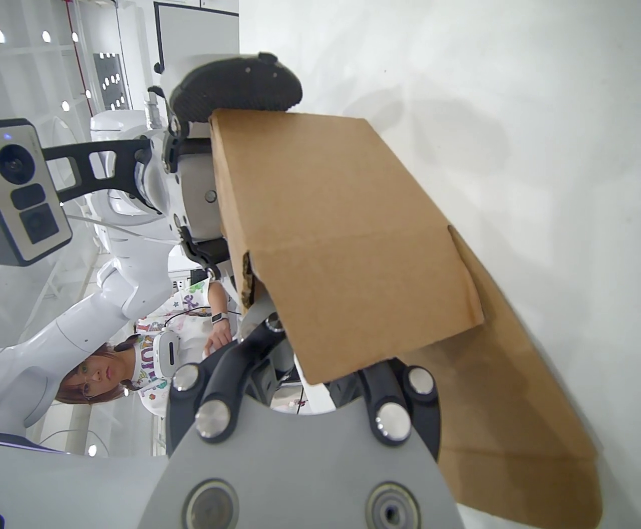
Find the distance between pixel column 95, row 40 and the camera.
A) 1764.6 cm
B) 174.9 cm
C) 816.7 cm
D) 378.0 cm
D) 378.0 cm
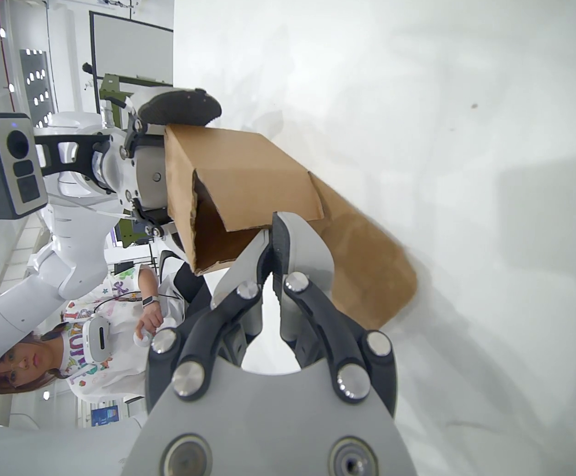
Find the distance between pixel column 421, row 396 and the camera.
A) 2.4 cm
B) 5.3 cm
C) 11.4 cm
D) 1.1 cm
C) 11.4 cm
